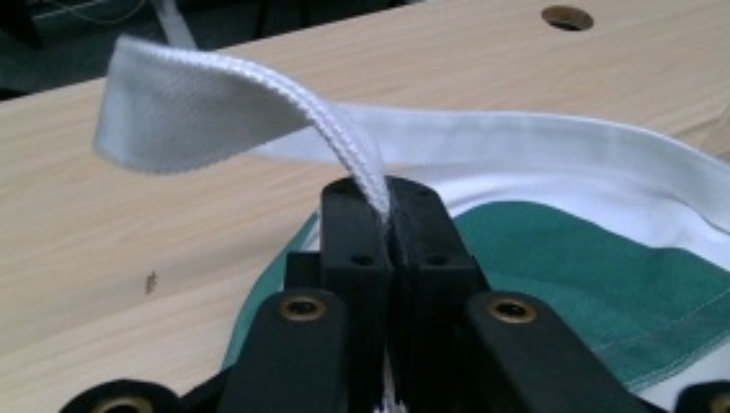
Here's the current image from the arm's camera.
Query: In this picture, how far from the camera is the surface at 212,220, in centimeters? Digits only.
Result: 35.6
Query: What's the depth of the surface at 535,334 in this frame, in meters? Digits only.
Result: 0.072
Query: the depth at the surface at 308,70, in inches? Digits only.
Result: 18.6
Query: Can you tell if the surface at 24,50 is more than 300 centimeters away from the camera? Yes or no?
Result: No
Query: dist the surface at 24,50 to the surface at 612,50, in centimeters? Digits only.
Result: 162.0
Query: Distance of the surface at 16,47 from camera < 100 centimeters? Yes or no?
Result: No
